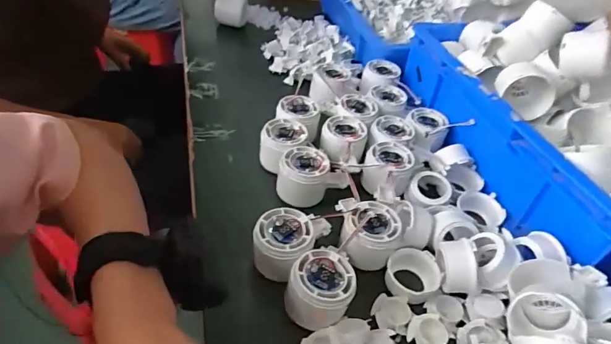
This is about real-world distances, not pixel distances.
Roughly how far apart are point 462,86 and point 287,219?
292mm

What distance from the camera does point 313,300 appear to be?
35.5 centimetres

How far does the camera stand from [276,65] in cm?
70.9

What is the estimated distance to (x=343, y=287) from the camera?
368 mm

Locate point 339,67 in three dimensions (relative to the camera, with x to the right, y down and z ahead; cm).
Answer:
(5.2, -15.9, 63.9)

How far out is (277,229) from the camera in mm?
406

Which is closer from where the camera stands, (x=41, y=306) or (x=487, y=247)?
(x=487, y=247)

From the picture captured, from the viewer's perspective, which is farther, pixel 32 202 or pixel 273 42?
pixel 273 42

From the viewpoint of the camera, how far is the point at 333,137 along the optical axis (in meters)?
0.529

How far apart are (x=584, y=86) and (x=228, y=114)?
1.504 ft

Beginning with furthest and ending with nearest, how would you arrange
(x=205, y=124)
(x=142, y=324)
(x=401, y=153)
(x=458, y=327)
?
(x=205, y=124)
(x=401, y=153)
(x=458, y=327)
(x=142, y=324)

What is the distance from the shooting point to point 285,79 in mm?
697

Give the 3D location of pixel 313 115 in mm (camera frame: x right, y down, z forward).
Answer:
(11, -75, 554)

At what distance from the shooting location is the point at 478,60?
54.5cm

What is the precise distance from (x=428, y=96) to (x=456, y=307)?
1.059 feet

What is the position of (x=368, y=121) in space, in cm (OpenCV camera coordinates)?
(8.4, -6.7, 55.9)

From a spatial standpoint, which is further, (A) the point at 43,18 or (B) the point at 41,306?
(B) the point at 41,306

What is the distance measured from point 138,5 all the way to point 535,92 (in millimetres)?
1126

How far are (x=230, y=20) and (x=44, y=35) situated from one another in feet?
1.063

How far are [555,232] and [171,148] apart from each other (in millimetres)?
546

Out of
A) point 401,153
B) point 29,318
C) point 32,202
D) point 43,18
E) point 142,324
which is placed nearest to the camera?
point 142,324

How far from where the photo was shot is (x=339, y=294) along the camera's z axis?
14.15 inches

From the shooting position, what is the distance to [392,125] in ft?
1.831
